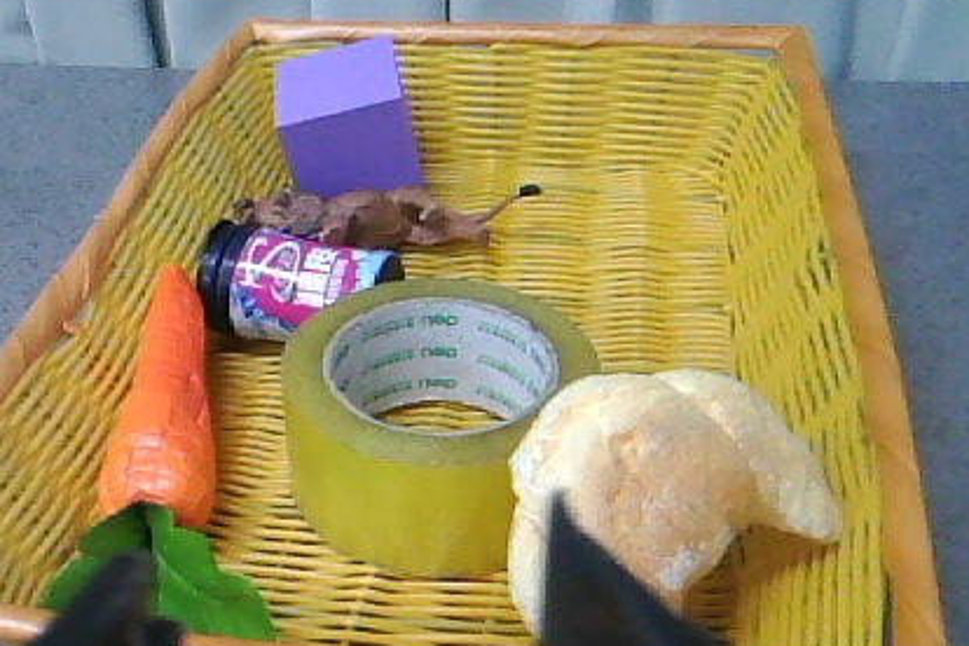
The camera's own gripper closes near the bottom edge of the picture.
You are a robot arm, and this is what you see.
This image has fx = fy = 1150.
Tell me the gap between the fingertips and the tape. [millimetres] 252
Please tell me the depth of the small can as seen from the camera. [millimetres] 474
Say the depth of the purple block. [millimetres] 527
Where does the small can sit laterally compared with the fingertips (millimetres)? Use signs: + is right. -31
